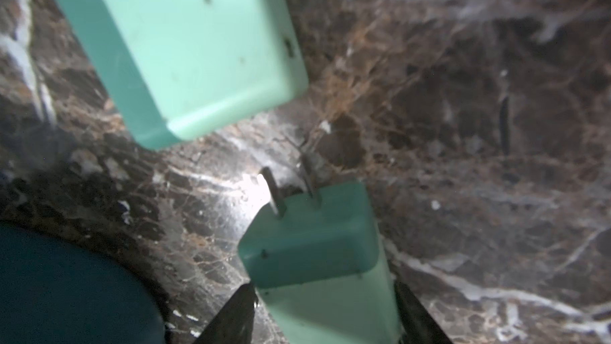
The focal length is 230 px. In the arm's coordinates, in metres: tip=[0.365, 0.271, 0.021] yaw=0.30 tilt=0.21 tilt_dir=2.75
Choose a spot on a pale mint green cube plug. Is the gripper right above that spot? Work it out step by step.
Pale mint green cube plug: pixel (184, 31)
Where the gripper would land: (319, 292)
Error right in the picture: about -0.025 m
Error up in the picture: about 0.087 m
Picture right, in the arm's axes = (cos(yaw), sin(yaw)) = (cos(0.30), sin(0.30)) = (0.955, 0.296)
Picture up, in the arm's axes = (-sin(yaw), cos(yaw)) = (-0.296, 0.955)
Move = error right * picture right + error up * picture up = -0.025 * (0.955, 0.296) + 0.087 * (-0.296, 0.955) = (-0.050, 0.076) m
Target = tip + move = (0.365, 0.271) + (-0.050, 0.076) = (0.315, 0.347) m
Distance to move = sqrt((-0.050)^2 + 0.076^2) = 0.091 m
Lined up (within 0.02 m)? 0.091 >= 0.02, so no
